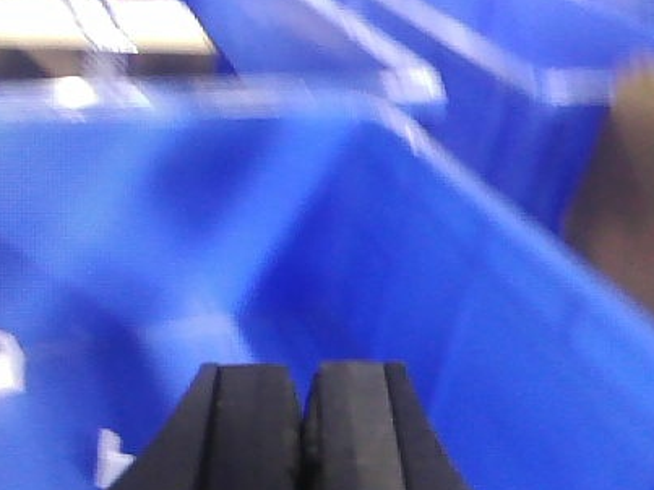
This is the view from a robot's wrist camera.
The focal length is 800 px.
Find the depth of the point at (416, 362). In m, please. 0.480m
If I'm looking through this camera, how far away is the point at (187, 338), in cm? 51.5cm
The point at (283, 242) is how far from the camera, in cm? 54.0cm
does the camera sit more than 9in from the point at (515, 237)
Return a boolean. true
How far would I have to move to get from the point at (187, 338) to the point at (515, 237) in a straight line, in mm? 219mm
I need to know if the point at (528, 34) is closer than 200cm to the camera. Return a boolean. true
